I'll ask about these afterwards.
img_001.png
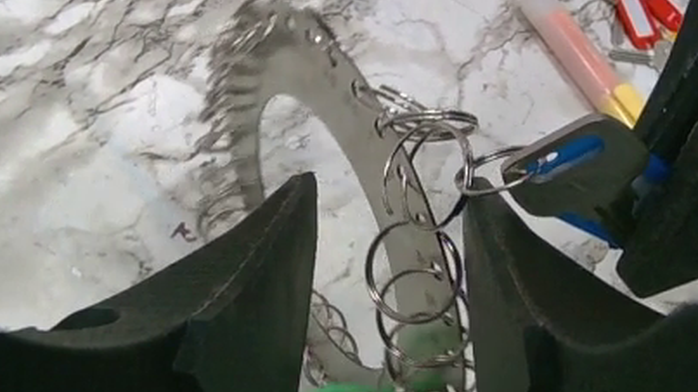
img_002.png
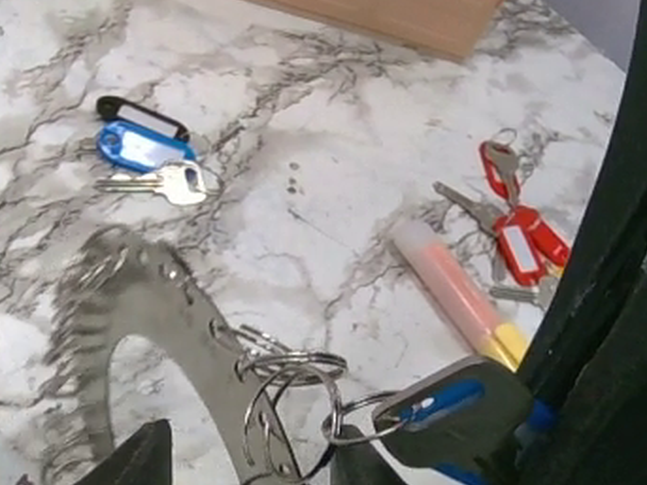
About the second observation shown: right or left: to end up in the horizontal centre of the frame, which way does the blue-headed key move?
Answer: left
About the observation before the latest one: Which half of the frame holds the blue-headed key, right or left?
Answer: right
